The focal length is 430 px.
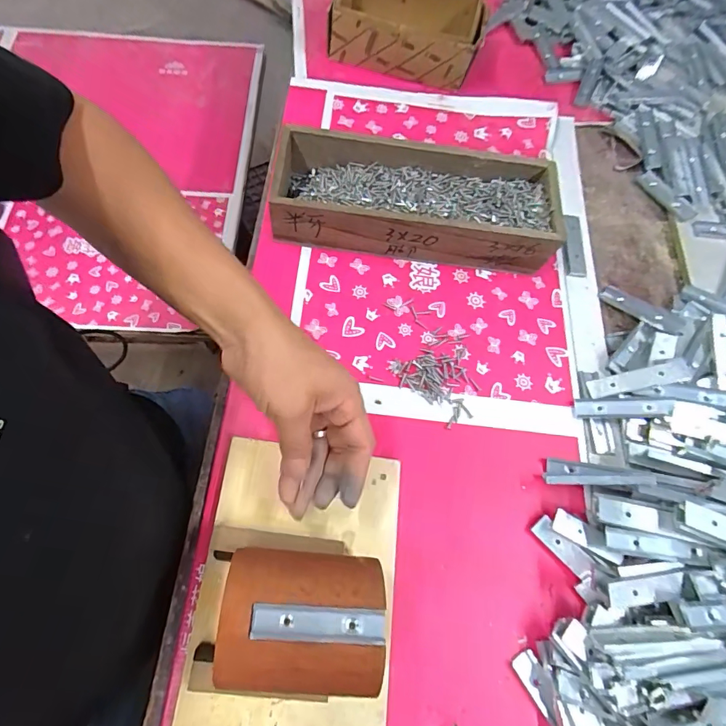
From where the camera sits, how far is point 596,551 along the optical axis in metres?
0.360

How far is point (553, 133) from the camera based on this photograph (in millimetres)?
545

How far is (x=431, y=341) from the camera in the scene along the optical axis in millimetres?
430

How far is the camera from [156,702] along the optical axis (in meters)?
0.299

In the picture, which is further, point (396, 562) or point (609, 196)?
point (609, 196)

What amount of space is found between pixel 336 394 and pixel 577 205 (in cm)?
40.0

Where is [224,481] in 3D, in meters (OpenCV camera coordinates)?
(-0.114, 0.097, 0.349)

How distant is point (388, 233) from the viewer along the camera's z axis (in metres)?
0.420

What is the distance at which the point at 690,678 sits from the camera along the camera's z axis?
0.296 meters

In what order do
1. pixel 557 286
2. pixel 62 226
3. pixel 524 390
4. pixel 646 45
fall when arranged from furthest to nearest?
1. pixel 62 226
2. pixel 646 45
3. pixel 557 286
4. pixel 524 390

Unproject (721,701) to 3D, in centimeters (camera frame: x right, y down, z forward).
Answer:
(22.4, 21.2, 28.8)

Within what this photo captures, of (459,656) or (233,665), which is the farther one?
(459,656)

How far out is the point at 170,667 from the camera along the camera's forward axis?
30.7cm

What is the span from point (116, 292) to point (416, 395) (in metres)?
0.551

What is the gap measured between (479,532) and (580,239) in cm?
34.2

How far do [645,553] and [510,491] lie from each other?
102 millimetres

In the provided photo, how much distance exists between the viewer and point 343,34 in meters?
0.542

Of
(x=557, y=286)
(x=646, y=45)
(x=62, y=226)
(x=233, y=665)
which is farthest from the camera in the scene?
(x=62, y=226)

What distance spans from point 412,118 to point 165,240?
381 millimetres

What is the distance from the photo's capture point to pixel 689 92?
0.585 metres

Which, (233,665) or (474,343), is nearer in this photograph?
(233,665)

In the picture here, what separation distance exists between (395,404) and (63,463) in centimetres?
26.1

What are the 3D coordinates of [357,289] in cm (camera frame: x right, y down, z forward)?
(-0.6, -7.5, 43.9)
